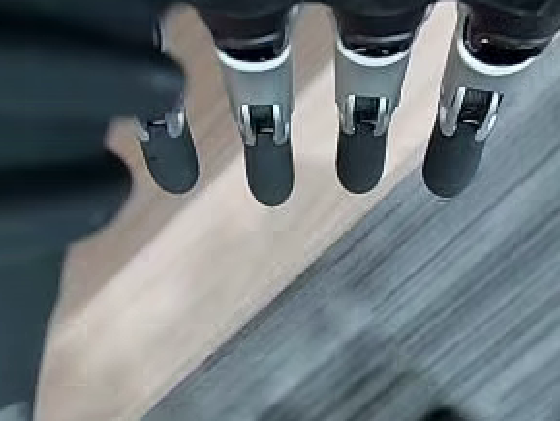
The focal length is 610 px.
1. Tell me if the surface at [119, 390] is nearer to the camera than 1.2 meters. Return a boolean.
true
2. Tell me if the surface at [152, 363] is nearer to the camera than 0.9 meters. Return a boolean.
true
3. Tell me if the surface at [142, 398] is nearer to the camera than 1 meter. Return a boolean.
true
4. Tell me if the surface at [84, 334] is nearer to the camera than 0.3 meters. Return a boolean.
false
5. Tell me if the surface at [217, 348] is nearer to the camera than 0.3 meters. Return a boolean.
false
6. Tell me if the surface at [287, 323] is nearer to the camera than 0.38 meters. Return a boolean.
false
